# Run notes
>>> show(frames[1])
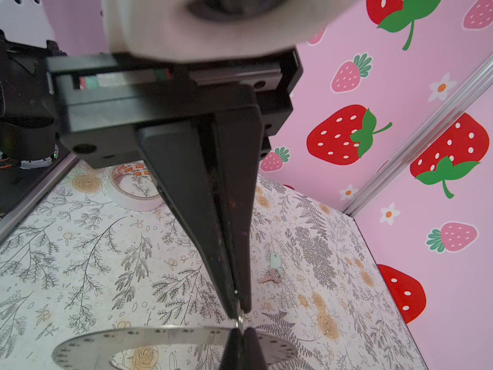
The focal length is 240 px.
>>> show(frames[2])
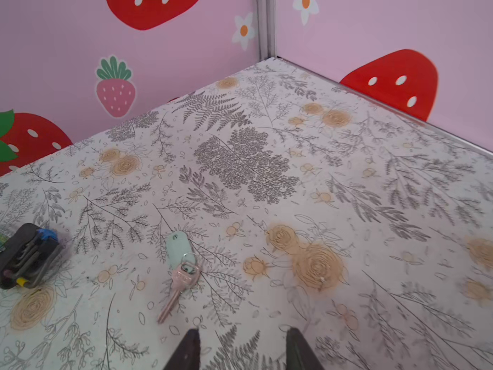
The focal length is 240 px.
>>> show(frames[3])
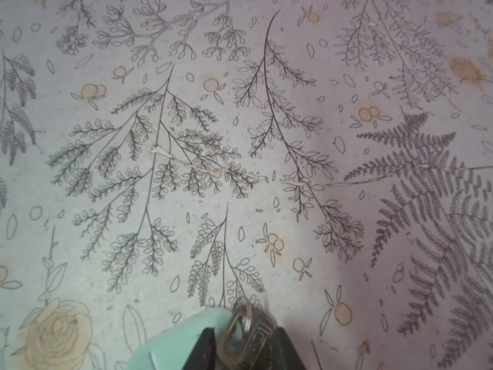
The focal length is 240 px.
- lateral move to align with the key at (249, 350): 0.4 cm right
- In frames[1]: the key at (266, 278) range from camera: 41.7 cm
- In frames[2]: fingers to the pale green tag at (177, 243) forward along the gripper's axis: 14.1 cm
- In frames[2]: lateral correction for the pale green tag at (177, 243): left
